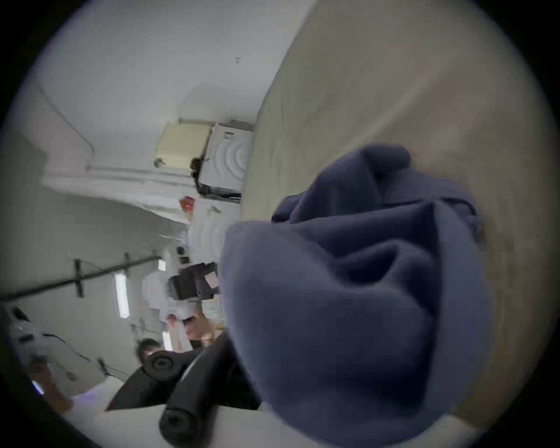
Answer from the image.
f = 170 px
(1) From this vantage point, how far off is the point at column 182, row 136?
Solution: 1.20m
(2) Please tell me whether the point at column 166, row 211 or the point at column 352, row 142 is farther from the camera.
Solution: the point at column 166, row 211
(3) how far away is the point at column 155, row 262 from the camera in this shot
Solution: 2.40m
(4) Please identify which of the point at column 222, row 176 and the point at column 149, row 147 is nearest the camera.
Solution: the point at column 222, row 176
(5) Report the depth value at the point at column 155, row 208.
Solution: 2.09m
